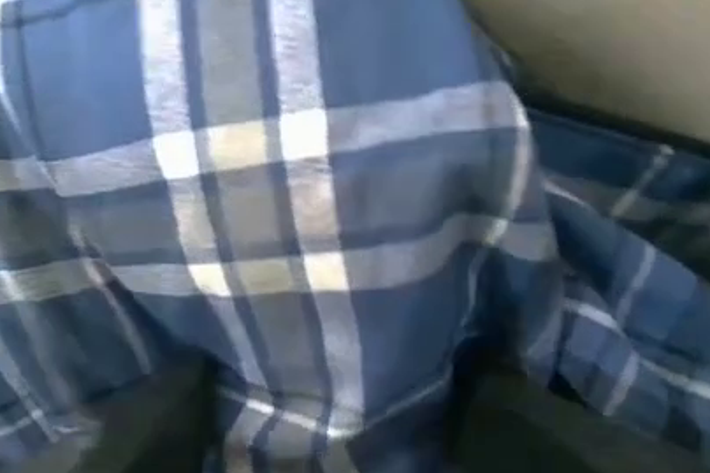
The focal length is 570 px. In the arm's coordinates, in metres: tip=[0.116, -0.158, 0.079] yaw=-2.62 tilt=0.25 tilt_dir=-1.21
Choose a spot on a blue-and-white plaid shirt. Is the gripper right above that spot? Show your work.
Blue-and-white plaid shirt: pixel (239, 254)
Spot straight below the gripper: (331, 374)
Offset right in the image ~ -0.016 m
Offset up in the image ~ 0.024 m
Image right, in the arm's axes = (cos(yaw), sin(yaw)) = (cos(-2.62), sin(-2.62)) = (-0.867, -0.498)
Image up, in the arm's axes = (-sin(yaw), cos(yaw)) = (0.498, -0.867)
Move = offset right * image right + offset up * image up = -0.016 * (-0.867, -0.498) + 0.024 * (0.498, -0.867) = (0.026, -0.013) m
Target = tip + move = (0.116, -0.158) + (0.026, -0.013) = (0.142, -0.171) m
Length of the move = sqrt(0.026**2 + (-0.013)**2) = 0.029 m
Lined up (within 0.02 m)? 0.029 >= 0.02, so no
